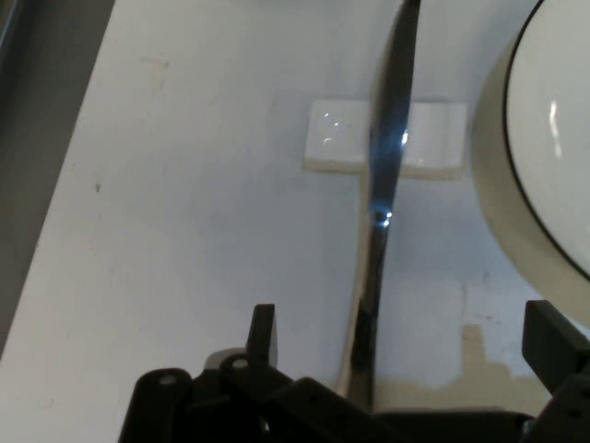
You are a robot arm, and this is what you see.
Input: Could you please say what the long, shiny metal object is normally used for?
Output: Cutting or spreading food.
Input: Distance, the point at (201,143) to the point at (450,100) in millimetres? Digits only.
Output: 130
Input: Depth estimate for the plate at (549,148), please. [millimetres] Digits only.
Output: 244
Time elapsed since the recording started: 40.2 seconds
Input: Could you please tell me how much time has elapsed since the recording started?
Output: The elapsed time since the recording started is 40.2 seconds.
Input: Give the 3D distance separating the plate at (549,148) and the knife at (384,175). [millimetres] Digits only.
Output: 71
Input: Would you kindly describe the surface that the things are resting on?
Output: A flat white surface.
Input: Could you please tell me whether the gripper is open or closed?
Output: It is open.
